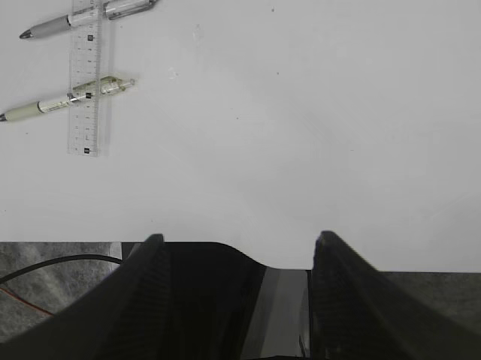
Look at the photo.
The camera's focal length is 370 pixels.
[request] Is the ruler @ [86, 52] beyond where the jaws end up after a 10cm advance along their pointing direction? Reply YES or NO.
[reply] YES.
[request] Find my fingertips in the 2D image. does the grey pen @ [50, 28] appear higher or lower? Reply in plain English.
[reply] In the 2D image, the grey pen @ [50, 28] appears higher than the fingertips.
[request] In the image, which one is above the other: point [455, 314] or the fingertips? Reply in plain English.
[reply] The fingertips appear above point [455, 314] in the image.
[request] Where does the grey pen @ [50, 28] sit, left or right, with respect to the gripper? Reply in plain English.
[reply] The lateral correction needed for the grey pen @ [50, 28] is to the left.
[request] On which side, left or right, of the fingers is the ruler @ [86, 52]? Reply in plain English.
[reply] Relative to my fingers, the ruler @ [86, 52] is on my left.
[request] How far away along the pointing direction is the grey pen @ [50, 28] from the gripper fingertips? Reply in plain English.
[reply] The remaining forward travel before the fingers are even with the grey pen @ [50, 28] is 26.2cm.
